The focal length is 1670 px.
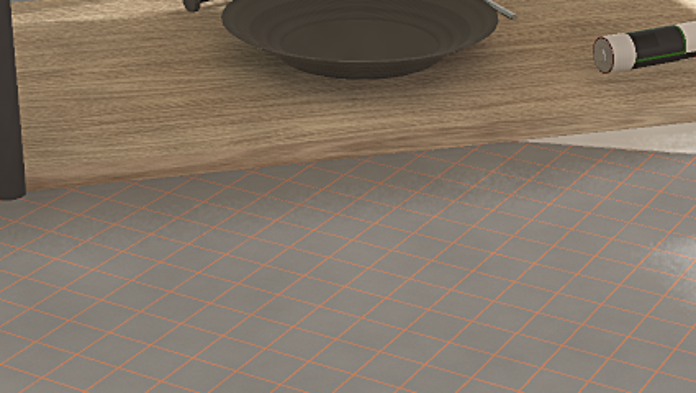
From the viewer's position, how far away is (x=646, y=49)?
922mm

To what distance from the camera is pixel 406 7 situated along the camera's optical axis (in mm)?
999

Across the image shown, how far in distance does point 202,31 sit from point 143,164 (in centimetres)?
18.8

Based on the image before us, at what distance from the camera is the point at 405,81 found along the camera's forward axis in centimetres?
91.4

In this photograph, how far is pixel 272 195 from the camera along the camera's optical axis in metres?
0.806

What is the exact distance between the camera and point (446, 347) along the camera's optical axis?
2.203ft

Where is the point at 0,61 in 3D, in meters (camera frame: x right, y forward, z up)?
(-0.157, 0.772, 0.061)

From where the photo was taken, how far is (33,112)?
34.31 inches

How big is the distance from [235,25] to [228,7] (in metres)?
0.026

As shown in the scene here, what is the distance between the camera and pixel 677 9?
40.66 inches

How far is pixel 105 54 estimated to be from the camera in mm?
951

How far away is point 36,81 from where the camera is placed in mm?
913

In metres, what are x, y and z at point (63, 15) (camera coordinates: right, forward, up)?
(-0.170, 1.014, 0.108)

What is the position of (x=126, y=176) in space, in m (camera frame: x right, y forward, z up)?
(-0.107, 0.819, 0.010)
